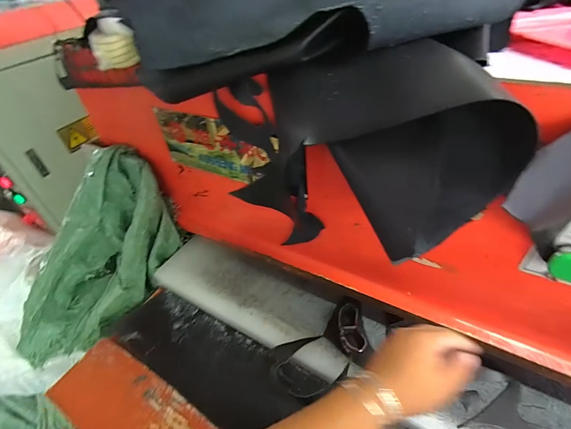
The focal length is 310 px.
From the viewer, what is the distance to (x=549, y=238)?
0.313 meters

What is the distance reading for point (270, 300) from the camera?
571 millimetres

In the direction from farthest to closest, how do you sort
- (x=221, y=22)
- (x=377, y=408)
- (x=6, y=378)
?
(x=6, y=378) → (x=221, y=22) → (x=377, y=408)

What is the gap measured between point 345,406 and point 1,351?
1.049m

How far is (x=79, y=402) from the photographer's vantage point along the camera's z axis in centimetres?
47.9

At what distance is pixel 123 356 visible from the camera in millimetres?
522

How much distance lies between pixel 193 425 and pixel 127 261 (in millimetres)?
306

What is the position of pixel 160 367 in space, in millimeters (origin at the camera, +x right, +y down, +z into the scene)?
(-210, 257, 517)

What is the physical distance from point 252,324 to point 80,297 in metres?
0.385

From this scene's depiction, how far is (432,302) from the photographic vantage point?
455 millimetres

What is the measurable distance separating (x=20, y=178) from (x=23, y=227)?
26.3 cm

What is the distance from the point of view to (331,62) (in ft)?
0.976

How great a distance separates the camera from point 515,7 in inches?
11.27

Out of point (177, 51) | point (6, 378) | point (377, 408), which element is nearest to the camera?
point (377, 408)

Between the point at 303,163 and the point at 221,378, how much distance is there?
15.43 inches

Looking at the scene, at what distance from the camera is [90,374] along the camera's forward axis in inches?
19.94

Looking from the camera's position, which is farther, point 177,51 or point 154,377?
point 154,377

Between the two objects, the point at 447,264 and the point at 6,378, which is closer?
the point at 447,264

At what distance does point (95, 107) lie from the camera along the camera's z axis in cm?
58.3

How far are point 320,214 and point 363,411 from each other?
0.834ft

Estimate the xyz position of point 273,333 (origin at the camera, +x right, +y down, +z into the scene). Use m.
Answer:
(-0.020, 0.203, 0.523)

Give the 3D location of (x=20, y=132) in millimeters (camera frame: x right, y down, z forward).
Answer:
(-779, -240, 903)
